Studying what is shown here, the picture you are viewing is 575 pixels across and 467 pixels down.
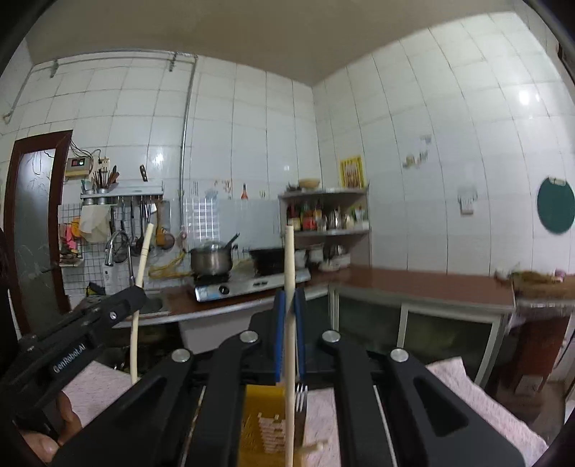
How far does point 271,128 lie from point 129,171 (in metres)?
1.242

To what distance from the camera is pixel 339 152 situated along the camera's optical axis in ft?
6.314

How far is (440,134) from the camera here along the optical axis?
1142mm

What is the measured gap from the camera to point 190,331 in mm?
882

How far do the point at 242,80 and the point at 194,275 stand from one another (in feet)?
5.582

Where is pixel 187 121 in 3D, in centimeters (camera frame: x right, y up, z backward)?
(-74.5, 84.3, -135.7)

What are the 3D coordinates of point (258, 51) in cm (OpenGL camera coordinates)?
(-26.1, 164.1, -144.3)

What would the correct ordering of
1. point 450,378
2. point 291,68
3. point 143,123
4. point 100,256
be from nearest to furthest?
point 450,378 → point 100,256 → point 143,123 → point 291,68

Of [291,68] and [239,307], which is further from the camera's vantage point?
[291,68]

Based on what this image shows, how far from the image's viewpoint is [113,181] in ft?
3.386

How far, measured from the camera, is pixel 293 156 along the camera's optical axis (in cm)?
194.5

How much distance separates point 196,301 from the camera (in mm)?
1015

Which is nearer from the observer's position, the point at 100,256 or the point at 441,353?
the point at 441,353

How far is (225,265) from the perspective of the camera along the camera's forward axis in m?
1.154

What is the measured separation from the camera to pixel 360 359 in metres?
0.064

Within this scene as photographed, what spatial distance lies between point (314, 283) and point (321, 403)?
40.25 inches

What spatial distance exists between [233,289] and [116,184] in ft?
3.302

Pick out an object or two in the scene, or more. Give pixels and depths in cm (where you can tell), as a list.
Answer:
- gas stove [248, 284]: 111.0 cm
- pink cloth [467, 388]
- yellow utensil basket [257, 395]: 21.3 cm
- brown counter [413, 280]: 115.2 cm
- metal fork [300, 395]
- steel pot [210, 259]: 110.7 cm
